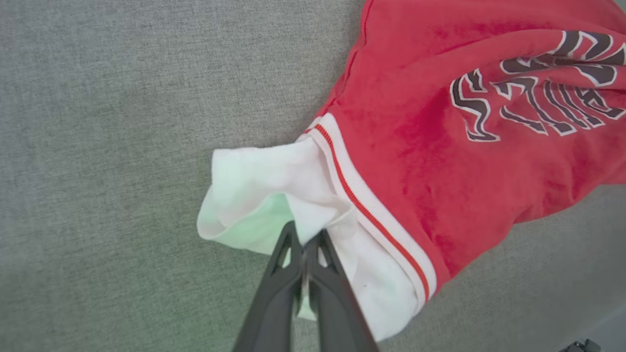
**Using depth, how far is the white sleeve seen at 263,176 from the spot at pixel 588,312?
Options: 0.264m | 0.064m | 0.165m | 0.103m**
0.264m

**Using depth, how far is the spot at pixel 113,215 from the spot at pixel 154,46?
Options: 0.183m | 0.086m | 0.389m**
0.086m

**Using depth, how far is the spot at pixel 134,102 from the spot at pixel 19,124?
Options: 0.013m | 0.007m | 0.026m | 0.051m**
0.051m

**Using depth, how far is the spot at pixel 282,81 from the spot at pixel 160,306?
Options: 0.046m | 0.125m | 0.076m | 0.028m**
0.125m

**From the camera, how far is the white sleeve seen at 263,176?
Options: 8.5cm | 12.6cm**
12.6cm

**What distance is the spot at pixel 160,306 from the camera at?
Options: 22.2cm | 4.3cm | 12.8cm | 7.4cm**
12.8cm

